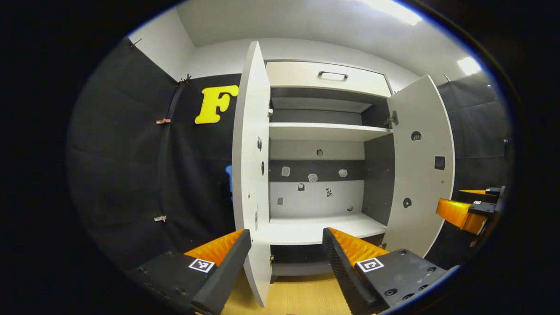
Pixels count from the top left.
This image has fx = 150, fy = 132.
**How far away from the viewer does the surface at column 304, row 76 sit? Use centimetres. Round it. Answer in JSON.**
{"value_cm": 43}

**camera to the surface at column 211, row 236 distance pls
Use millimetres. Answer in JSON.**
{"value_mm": 756}

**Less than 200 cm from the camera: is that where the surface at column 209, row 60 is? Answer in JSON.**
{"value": true}

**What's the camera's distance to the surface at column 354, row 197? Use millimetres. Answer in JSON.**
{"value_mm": 712}

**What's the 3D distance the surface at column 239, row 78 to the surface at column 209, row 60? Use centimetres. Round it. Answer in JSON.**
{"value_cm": 47}

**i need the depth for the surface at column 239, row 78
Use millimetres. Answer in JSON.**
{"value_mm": 866}

